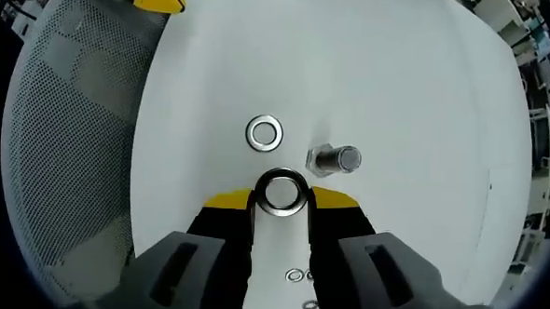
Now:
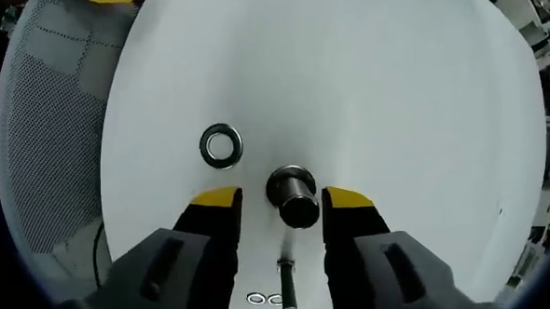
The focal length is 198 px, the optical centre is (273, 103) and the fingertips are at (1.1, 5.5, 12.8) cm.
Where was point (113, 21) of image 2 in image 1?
[142, 27]
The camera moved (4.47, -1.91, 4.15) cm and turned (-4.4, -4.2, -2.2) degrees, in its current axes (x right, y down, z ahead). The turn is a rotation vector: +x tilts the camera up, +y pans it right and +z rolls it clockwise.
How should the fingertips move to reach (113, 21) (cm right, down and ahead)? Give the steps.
In image 1: (142, 27)
Lens distortion: too large to triangulate
Depth by eye ≈ 16.5 cm
Right of the camera ≈ -19.5 cm
Down from the camera ≈ -10.0 cm
From the fingertips = (right, down, depth) - fingertips = (-19.5, -10.0, 16.5) - (1.1, 5.5, 12.8) = (-20.6, -15.5, 3.7) cm
Between the fingers? no
